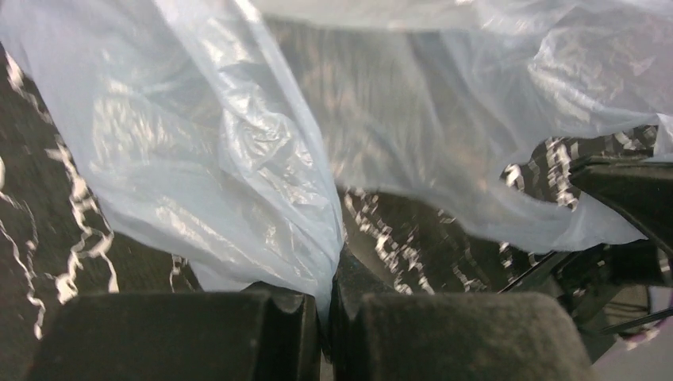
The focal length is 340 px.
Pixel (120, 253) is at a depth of 0.24 m.
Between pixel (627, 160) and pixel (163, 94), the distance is 0.21 m.
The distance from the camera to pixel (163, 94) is 0.16 m.
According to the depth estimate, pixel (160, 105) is 0.16 m from the camera.
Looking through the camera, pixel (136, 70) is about 0.16 m away.
